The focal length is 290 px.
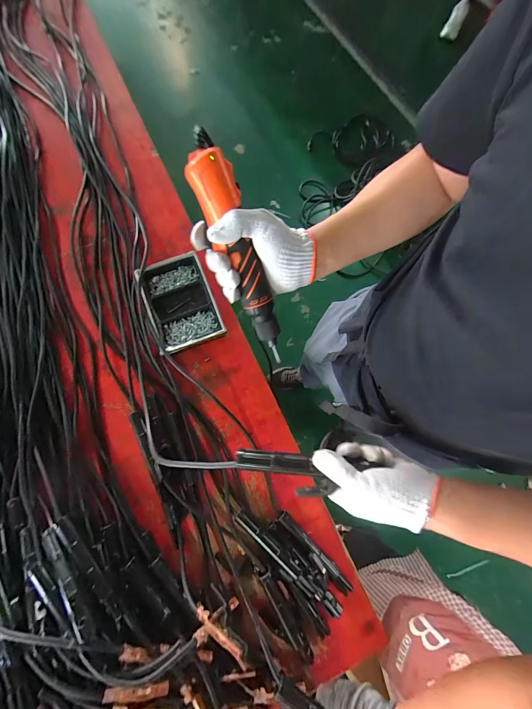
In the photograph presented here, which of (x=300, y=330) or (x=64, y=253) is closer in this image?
(x=64, y=253)

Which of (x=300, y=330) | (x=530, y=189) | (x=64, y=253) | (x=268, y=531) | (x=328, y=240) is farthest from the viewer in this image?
(x=300, y=330)

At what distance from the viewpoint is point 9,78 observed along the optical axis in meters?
0.862

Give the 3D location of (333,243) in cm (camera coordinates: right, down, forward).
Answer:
(8.5, -14.0, 36.7)

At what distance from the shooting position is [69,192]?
77.2 cm

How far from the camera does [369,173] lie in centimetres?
187.9

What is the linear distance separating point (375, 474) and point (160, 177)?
88.3cm

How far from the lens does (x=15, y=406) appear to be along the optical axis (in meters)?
0.633

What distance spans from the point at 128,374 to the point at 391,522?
590mm

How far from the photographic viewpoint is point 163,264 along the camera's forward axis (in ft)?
2.304

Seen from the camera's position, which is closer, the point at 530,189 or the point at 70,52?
the point at 530,189

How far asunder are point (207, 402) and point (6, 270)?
0.588m

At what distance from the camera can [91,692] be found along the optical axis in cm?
45.1

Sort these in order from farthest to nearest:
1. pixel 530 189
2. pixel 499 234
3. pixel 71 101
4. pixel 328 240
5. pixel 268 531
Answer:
pixel 71 101
pixel 268 531
pixel 328 240
pixel 499 234
pixel 530 189

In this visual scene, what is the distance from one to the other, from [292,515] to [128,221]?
812 millimetres

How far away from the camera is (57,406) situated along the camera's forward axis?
652 mm

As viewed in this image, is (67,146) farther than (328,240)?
Yes

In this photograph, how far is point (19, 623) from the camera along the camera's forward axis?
468 millimetres

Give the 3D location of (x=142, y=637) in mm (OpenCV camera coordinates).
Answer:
(-211, 482, 497)

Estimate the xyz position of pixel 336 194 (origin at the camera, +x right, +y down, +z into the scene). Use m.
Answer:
(0.441, -1.000, 1.823)

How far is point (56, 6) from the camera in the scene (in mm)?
907

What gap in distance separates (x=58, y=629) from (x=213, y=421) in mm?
406

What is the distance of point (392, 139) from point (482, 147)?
2562 millimetres
